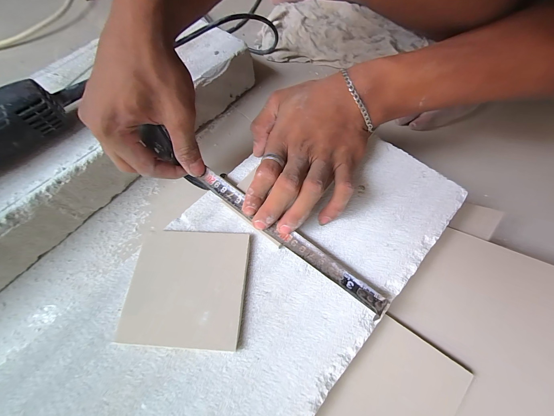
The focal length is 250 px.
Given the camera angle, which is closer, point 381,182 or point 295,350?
point 295,350

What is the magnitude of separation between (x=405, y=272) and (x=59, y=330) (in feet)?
0.994

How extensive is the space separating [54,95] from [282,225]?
11.60 inches

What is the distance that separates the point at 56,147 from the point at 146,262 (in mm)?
199

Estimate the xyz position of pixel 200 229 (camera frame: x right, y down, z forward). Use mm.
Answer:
(-76, 21, 247)

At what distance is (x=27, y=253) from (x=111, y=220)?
0.300 feet

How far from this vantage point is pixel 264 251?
23.6cm

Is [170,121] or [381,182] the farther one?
[381,182]

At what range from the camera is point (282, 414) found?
0.596 feet

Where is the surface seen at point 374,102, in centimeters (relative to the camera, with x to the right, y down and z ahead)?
(9.3, -9.9, 23.4)

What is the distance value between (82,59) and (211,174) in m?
0.301

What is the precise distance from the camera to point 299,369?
19.4 cm

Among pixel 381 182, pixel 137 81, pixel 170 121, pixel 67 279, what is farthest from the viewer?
pixel 67 279

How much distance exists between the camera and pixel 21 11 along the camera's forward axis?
2.197ft

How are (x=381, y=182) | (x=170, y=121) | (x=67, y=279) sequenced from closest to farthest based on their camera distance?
(x=170, y=121), (x=381, y=182), (x=67, y=279)

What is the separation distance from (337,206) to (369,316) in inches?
3.84

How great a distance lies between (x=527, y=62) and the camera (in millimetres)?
199

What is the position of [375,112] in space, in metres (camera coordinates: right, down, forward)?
(0.096, -0.092, 0.239)

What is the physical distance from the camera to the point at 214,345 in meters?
0.196

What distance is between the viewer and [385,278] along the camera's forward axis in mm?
222

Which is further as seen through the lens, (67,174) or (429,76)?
(67,174)

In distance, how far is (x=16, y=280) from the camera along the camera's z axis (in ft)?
0.979

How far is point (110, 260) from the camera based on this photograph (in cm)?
30.9
